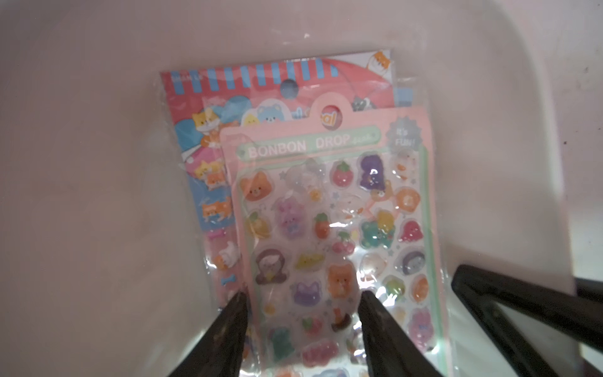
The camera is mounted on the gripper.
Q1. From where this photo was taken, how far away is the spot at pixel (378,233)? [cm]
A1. approximately 10.7 cm

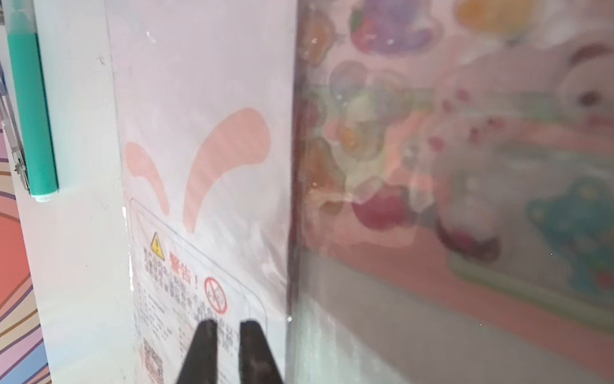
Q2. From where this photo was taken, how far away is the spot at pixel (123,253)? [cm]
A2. approximately 18.4 cm

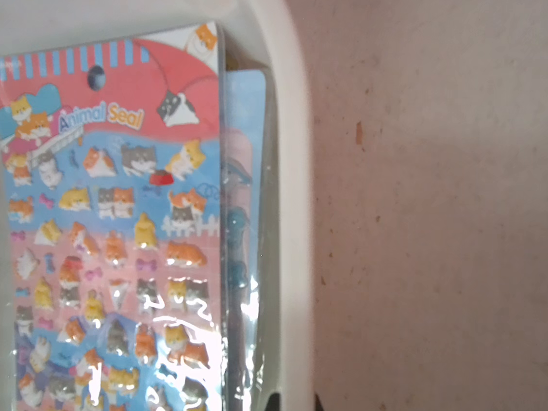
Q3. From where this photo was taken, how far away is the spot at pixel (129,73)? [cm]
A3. approximately 11.6 cm

